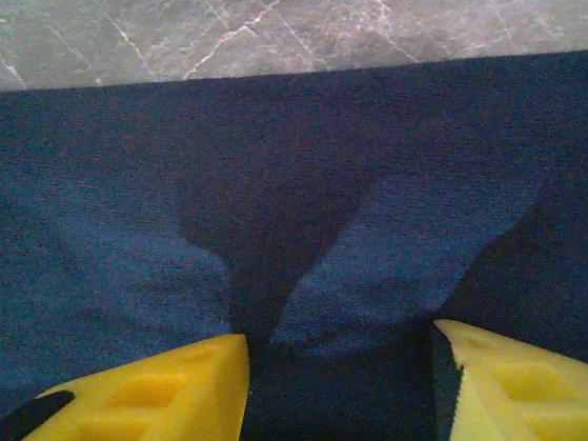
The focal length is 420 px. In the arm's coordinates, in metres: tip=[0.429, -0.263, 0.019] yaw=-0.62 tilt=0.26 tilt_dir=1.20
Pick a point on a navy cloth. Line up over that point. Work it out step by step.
Navy cloth: pixel (319, 214)
Going straight down, the gripper lands at: (337, 338)
Error right in the picture ≈ -0.004 m
Error up in the picture ≈ 0.029 m
Picture right, in the arm's axes = (cos(yaw), sin(yaw)) = (cos(-0.62), sin(-0.62)) = (0.814, -0.581)
Picture up, in the arm's axes = (-sin(yaw), cos(yaw)) = (0.581, 0.814)
Move = error right * picture right + error up * picture up = -0.004 * (0.814, -0.581) + 0.029 * (0.581, 0.814) = (0.014, 0.026) m
New position = tip + move = (0.429, -0.263) + (0.014, 0.026) = (0.443, -0.237) m
Length of the move = sqrt(0.014^2 + 0.026^2) = 0.030 m
Lined up before the move (within 0.02 m)? 0.030 >= 0.02, so no
